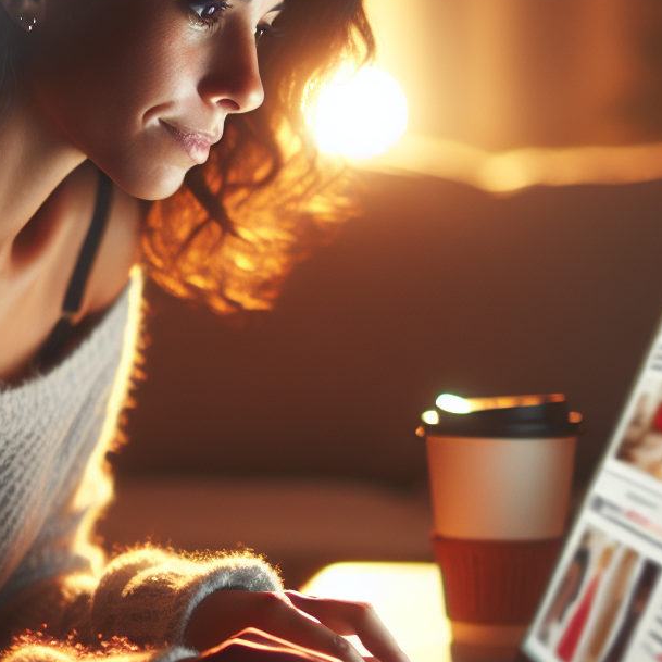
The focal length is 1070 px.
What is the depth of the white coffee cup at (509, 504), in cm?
80.4
